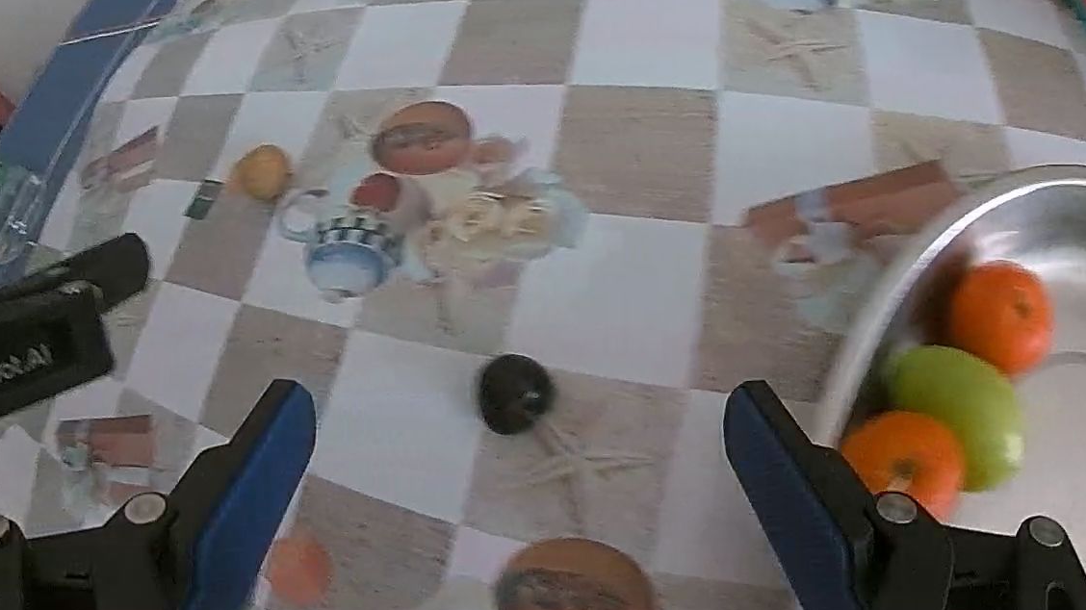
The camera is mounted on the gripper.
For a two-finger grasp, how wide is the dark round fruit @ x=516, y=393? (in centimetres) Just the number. 2.7
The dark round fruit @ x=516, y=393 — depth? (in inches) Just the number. 7.3
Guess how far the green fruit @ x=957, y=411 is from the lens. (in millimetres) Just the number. 128
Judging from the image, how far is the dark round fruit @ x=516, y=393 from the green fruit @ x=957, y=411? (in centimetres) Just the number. 13.8
